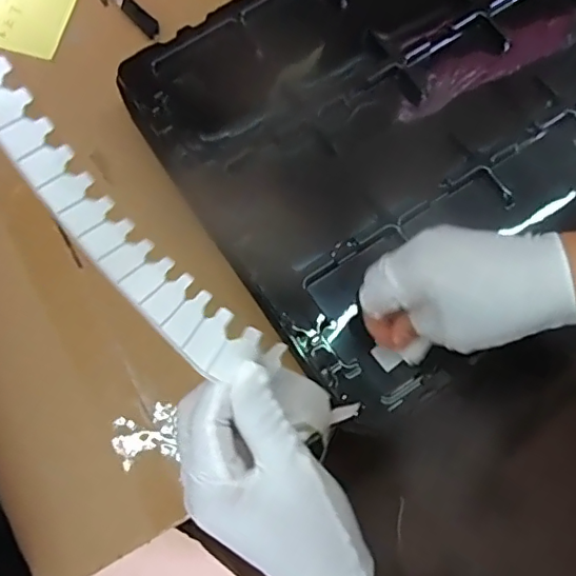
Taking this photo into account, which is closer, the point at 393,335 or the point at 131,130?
the point at 393,335

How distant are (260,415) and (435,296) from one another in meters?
0.13

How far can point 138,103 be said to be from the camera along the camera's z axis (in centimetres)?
45.5

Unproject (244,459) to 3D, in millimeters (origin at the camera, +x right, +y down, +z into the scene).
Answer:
(-21, 83, 286)

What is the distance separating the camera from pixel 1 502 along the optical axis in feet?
1.40

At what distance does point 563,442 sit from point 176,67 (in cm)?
37.4

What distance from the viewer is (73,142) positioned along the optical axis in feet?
1.64

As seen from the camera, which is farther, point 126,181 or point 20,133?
point 126,181

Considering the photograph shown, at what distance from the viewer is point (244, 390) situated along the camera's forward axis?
275 millimetres

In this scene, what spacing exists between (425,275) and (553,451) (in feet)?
0.39

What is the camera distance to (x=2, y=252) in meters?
0.48

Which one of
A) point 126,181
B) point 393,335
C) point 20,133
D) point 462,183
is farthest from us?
point 126,181

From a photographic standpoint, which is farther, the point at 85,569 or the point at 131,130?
the point at 131,130

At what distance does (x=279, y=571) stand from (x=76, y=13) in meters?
0.50

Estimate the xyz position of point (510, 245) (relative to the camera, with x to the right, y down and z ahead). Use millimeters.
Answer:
(127, -24, 345)

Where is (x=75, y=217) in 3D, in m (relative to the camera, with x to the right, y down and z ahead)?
(-0.120, -0.040, 0.332)

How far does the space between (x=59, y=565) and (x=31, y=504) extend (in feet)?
0.16

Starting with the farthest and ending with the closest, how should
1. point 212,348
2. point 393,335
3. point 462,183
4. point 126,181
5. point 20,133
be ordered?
point 126,181, point 462,183, point 393,335, point 20,133, point 212,348

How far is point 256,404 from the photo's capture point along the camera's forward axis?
10.94 inches

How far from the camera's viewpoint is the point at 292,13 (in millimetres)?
482

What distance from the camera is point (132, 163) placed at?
49.8 centimetres

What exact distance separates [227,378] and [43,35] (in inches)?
16.59

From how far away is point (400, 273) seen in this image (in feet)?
1.15
